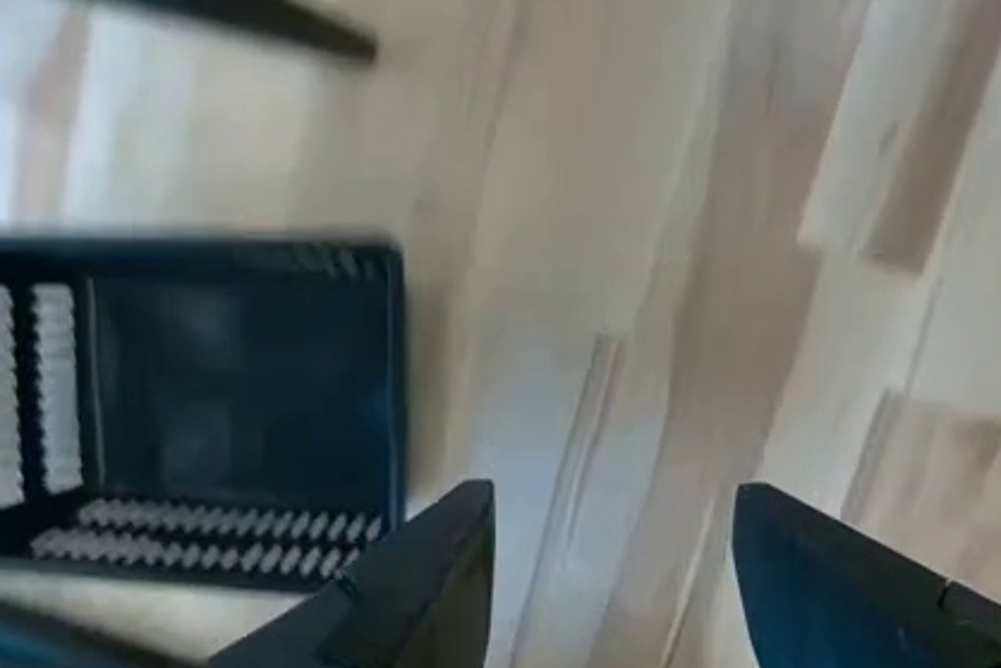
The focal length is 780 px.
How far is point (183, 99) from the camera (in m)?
0.28
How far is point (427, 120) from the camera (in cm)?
27.6
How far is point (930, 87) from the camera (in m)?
0.26
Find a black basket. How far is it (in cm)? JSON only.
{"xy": [173, 367], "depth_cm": 29.9}
